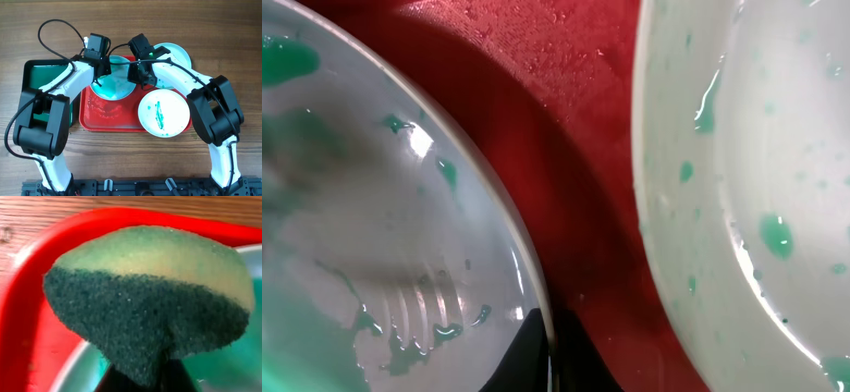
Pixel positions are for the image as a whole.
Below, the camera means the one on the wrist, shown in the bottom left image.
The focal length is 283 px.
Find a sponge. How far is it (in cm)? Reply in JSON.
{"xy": [148, 306], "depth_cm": 6.8}
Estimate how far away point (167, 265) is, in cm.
6.9
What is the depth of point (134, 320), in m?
0.069
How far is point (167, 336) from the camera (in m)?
0.071
